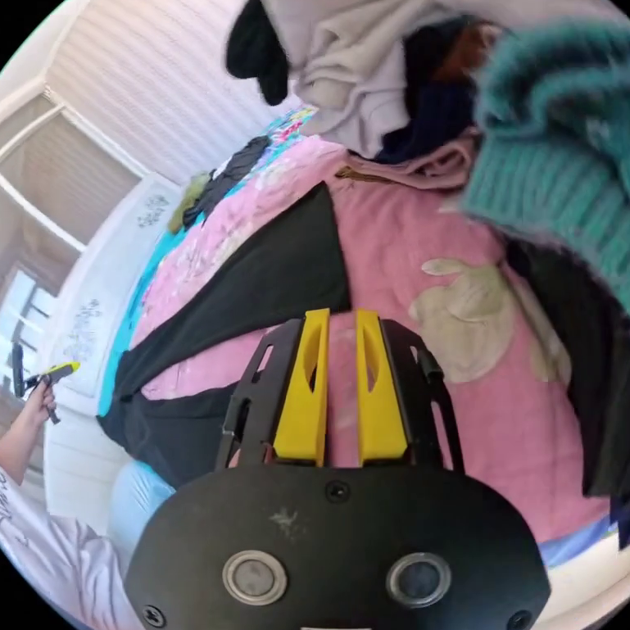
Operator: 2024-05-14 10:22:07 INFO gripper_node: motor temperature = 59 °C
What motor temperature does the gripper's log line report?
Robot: The log line reports a motor temperature of 59 °C.
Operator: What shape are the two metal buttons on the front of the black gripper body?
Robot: Round
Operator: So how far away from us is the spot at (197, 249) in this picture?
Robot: About 66.6 centimeters.
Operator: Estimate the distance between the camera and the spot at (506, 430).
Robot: The depth is 9.5 centimeters.
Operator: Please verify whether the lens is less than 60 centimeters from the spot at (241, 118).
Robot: no
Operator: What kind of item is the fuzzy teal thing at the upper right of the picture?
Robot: A knitted garment
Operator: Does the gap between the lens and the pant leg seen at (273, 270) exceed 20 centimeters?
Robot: yes
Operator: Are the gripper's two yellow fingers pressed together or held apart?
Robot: Held apart
